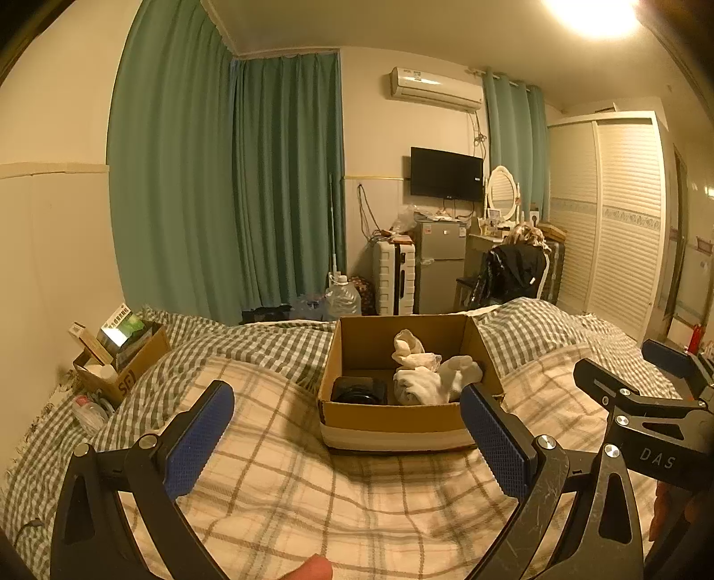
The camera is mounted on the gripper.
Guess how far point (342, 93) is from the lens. Approx. 188.4 cm
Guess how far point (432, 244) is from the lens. Approx. 200.4 cm
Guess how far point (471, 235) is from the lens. Approx. 217.1 cm
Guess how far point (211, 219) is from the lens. Approx. 158.6 cm
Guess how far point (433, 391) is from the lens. Approx. 32.9 cm
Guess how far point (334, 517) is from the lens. Approx. 21.1 cm
